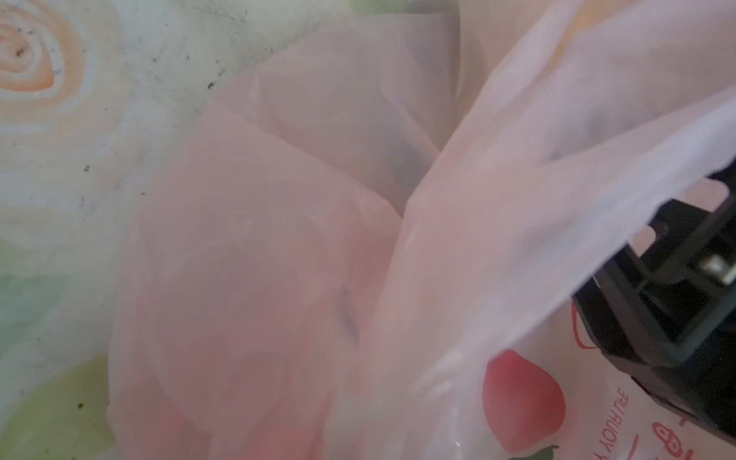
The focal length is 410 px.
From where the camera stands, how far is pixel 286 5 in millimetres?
178

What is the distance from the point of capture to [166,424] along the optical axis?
13.0 centimetres

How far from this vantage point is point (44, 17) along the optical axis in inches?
4.90

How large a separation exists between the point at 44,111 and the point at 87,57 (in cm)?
2.2

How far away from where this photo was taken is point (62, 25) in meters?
0.127

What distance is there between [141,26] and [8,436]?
0.122m

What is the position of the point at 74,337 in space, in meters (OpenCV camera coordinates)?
(-0.085, 0.029, 0.122)

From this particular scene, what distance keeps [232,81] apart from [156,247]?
0.215ft

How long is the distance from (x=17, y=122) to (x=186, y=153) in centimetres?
4.6

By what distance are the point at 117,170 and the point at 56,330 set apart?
0.155ft

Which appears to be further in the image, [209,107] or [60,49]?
[209,107]

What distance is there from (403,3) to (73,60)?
0.165 meters

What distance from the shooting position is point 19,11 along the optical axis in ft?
0.397

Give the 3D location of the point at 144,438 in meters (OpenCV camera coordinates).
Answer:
(-0.066, 0.058, 0.128)

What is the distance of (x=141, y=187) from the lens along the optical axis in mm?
136

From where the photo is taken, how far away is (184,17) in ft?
0.492

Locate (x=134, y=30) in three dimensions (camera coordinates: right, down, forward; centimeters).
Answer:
(-8.2, -6.6, 14.0)

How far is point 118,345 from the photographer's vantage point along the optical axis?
0.128m

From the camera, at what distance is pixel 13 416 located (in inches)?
4.45
